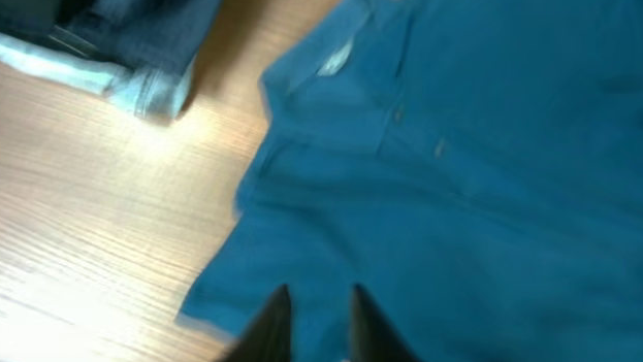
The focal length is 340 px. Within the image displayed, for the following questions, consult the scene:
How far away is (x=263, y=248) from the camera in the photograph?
356 millimetres

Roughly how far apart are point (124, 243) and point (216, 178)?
0.376 ft

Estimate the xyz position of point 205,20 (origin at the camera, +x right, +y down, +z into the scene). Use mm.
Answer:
(-103, -144, 298)

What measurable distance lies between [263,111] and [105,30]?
0.502ft

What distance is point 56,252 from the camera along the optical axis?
0.338 meters

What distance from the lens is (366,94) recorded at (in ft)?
1.205

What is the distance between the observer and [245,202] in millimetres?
356

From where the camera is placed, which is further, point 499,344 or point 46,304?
point 499,344

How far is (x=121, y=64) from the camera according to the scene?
29.9 cm

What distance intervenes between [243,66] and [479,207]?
1.007ft

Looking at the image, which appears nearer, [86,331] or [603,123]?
[86,331]

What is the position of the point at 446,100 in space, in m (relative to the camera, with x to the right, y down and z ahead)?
(0.141, -0.091, 0.377)

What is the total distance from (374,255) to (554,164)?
0.240 metres

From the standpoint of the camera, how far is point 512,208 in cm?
38.4

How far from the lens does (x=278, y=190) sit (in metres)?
0.359

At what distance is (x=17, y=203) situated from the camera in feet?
1.100

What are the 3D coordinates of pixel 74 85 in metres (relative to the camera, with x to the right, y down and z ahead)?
(-0.245, -0.095, 0.331)

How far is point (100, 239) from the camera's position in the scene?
34.3 centimetres

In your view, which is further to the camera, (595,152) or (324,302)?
(595,152)

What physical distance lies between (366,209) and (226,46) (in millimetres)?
232

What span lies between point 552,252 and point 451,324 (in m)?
0.148
